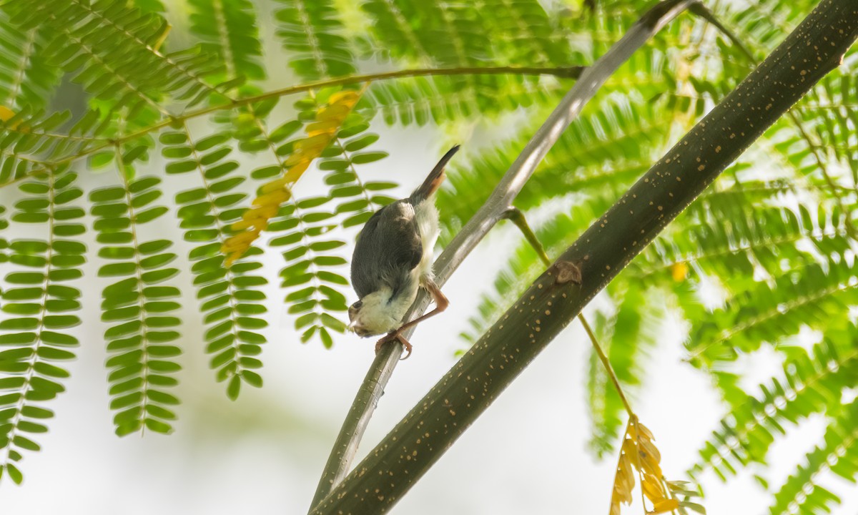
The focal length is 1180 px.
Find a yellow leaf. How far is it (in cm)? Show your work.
Location: (289, 172)
Edge pixels: (226, 263), (365, 86)
Apparent size = sqrt((365 - 226)^2 + (263 - 86)^2) = 225 px
Actual size ≈ 8.0 cm
Depth = focal length * actual size / apparent size = 1180 * 8.0 / 225 = 42.0 cm
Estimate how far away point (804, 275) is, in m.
0.508
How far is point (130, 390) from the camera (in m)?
0.448
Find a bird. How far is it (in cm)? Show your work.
Location: (396, 263)
Edge pixels: (376, 351), (453, 146)
Apparent size = sqrt((453 - 376)^2 + (351 - 146)^2) = 219 px
Actual size ≈ 10.0 cm
Depth = focal length * actual size / apparent size = 1180 * 10.0 / 219 = 53.9 cm
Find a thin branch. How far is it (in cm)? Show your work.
Location: (589, 332)
Edge pixels: (512, 207), (634, 416)
Apparent size = sqrt((634 - 512)^2 + (416 - 207)^2) = 242 px
Actual size ≈ 8.8 cm
Depth = focal length * actual size / apparent size = 1180 * 8.8 / 242 = 42.9 cm
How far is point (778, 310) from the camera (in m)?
0.515
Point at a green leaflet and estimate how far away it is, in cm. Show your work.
Location: (210, 269)
Edge pixels: (184, 127), (236, 398)
Apparent size = sqrt((236 - 184)^2 + (398 - 127)^2) = 276 px
Actual size ≈ 10.6 cm
Depth = focal length * actual size / apparent size = 1180 * 10.6 / 276 = 45.3 cm
